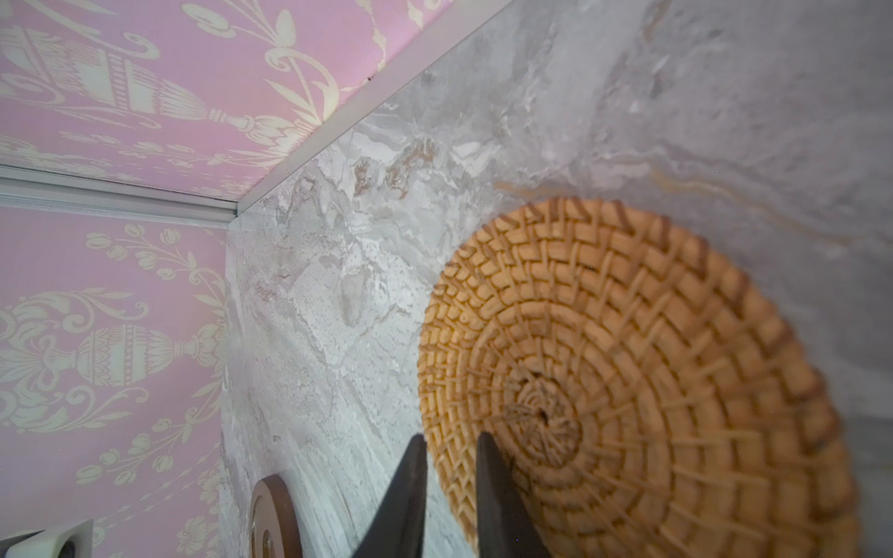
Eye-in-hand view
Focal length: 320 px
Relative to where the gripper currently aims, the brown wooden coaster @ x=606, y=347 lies 3.8 cm right and 3.9 cm up.
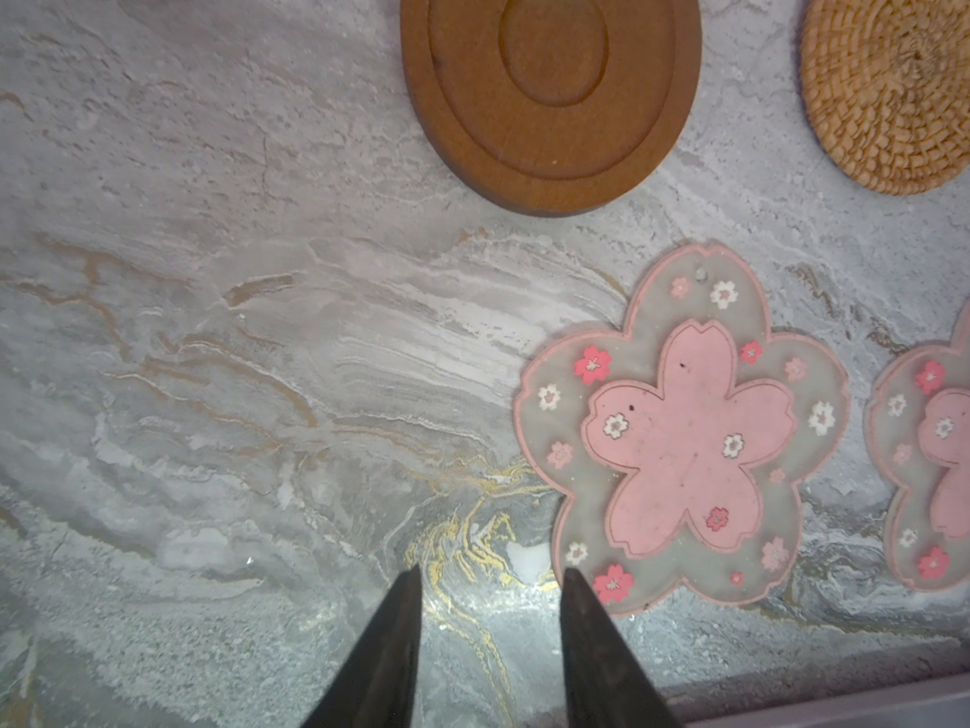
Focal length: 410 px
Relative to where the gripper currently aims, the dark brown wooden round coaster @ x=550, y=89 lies 2.4 cm right and 10.2 cm up.
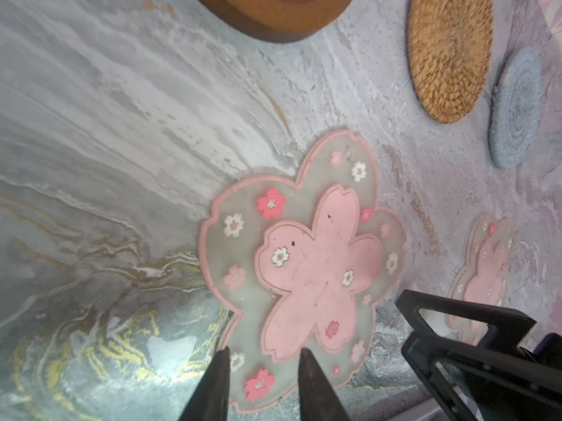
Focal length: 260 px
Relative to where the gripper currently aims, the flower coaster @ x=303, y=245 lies 2.3 cm right and 1.1 cm up.
